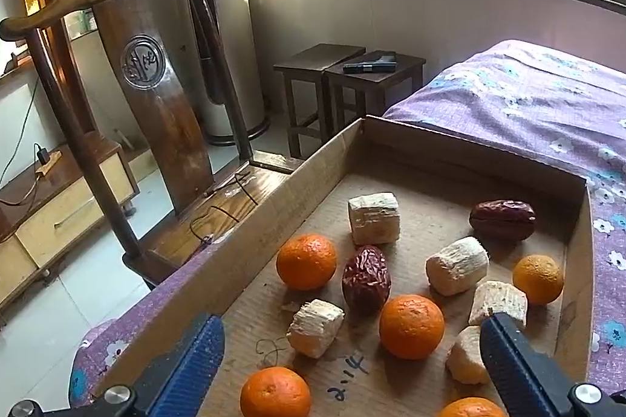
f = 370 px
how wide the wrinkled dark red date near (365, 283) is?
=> 28mm, roughly.
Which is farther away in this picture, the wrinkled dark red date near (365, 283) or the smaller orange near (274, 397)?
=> The wrinkled dark red date is further away.
